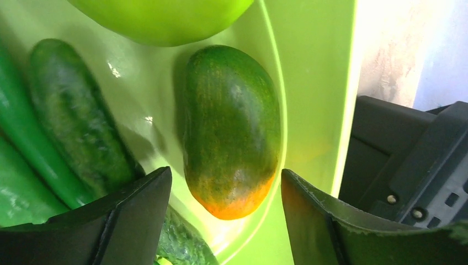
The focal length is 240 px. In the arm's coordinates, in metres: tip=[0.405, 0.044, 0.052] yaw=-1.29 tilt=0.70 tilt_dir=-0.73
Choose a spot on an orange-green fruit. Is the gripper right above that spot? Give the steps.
Orange-green fruit: at (231, 141)
Spot straight below the gripper: (225, 172)
Error right in the picture ~ -0.002 m
Error up in the picture ~ 0.029 m
Picture right, in the arm's axes = (cos(yaw), sin(yaw)) = (cos(-1.29), sin(-1.29)) = (0.277, -0.961)
Picture up, in the arm's axes = (-sin(yaw), cos(yaw)) = (0.961, 0.277)
Move = error right * picture right + error up * picture up = -0.002 * (0.277, -0.961) + 0.029 * (0.961, 0.277) = (0.027, 0.010) m
New position = tip + move = (0.405, 0.044) + (0.027, 0.010) = (0.432, 0.054) m
Length of the move = sqrt(0.027**2 + 0.010**2) = 0.029 m
Lined up (within 0.02 m)? 0.029 >= 0.02, so no
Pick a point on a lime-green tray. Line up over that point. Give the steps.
Lime-green tray: at (293, 33)
Spot straight below the gripper: (225, 172)
Error right in the picture ~ 0.035 m
Error up in the picture ~ 0.079 m
Picture right, in the arm's axes = (cos(yaw), sin(yaw)) = (cos(-1.29), sin(-1.29)) = (0.277, -0.961)
Picture up, in the arm's axes = (-sin(yaw), cos(yaw)) = (0.961, 0.277)
Move = error right * picture right + error up * picture up = 0.035 * (0.277, -0.961) + 0.079 * (0.961, 0.277) = (0.086, -0.012) m
New position = tip + move = (0.405, 0.044) + (0.086, -0.012) = (0.491, 0.032) m
Length of the move = sqrt(0.086**2 + (-0.012)**2) = 0.087 m
Lined up before moving (within 0.02 m)? 0.087 >= 0.02, so no
